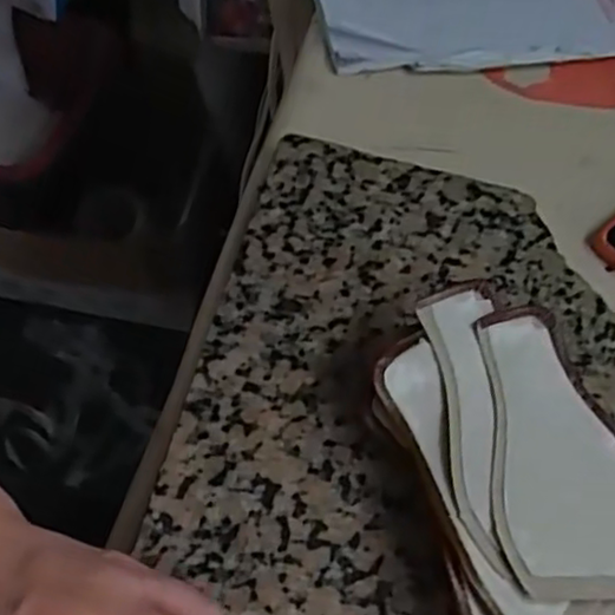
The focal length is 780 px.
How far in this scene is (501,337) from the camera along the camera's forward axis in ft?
1.025

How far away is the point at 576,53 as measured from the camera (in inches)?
19.64

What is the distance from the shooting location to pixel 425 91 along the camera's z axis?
1.536 feet

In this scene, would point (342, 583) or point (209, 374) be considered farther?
point (209, 374)

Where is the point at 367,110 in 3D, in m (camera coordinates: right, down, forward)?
(0.032, -0.106, 0.440)

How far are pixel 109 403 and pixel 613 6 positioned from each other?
2.474 ft

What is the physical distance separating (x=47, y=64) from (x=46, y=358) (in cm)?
37.6

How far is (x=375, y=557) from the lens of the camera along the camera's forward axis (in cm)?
29.8

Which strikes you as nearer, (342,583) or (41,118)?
(342,583)

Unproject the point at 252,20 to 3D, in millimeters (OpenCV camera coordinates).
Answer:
(-55, -275, 788)

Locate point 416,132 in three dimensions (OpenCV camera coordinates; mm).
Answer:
(59, -95, 443)

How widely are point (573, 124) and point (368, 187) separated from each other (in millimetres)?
140

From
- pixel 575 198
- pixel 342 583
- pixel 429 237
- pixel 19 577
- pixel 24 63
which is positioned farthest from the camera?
pixel 24 63

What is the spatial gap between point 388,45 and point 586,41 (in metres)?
0.127

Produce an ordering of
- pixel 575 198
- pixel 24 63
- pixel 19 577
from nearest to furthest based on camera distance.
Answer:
pixel 19 577 < pixel 575 198 < pixel 24 63

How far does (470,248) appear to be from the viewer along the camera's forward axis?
1.280 ft

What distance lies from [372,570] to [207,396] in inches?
3.94

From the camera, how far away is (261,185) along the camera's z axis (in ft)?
1.320

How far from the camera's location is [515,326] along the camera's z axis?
0.317m

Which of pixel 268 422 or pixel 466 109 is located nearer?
pixel 268 422

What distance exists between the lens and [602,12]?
1.672 ft

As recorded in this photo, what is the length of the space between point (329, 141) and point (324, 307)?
0.341ft

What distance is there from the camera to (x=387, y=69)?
18.55 inches
